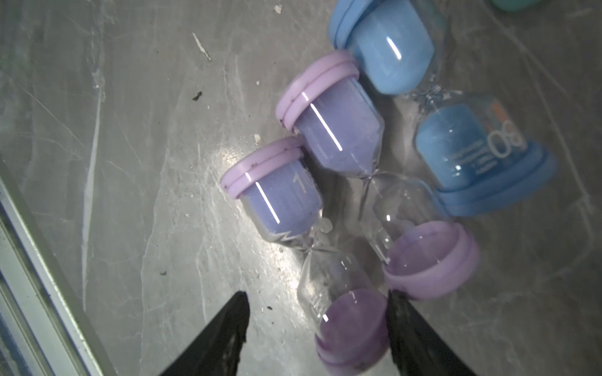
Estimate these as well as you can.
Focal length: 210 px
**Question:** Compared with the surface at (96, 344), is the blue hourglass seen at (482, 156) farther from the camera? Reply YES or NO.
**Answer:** NO

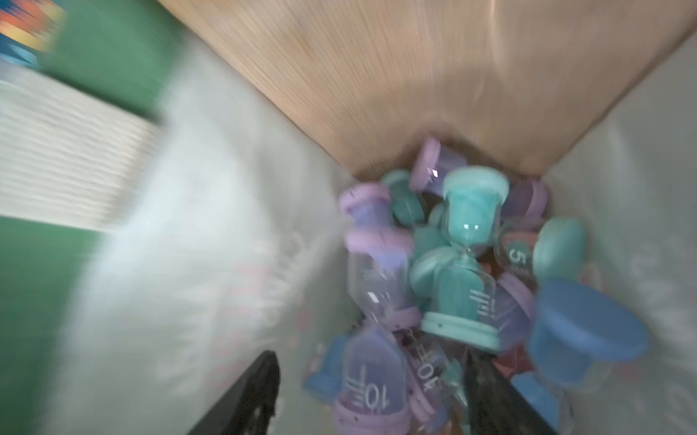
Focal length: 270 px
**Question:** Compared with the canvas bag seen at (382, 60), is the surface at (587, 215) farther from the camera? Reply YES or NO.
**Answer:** YES

